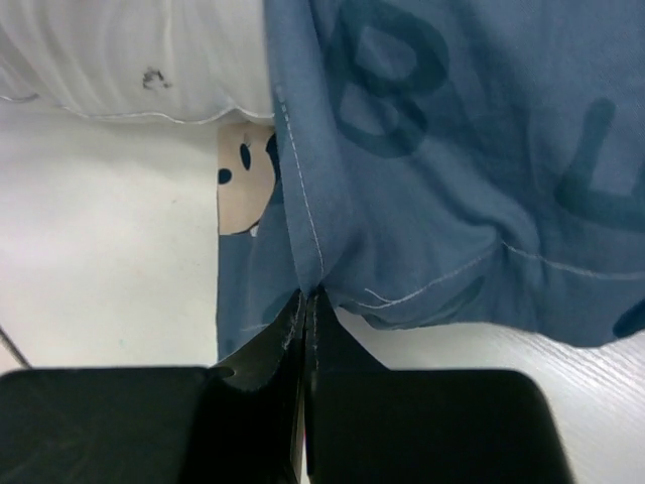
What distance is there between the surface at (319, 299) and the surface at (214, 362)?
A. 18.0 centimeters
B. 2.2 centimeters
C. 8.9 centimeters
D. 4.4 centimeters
A
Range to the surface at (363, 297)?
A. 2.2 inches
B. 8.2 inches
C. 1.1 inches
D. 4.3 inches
B
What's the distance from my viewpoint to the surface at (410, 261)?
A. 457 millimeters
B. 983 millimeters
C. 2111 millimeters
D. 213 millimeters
D
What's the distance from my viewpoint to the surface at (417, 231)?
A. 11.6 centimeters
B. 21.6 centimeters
B
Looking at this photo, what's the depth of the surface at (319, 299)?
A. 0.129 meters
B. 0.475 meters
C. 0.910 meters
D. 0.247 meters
A
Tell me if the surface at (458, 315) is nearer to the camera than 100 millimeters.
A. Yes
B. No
B
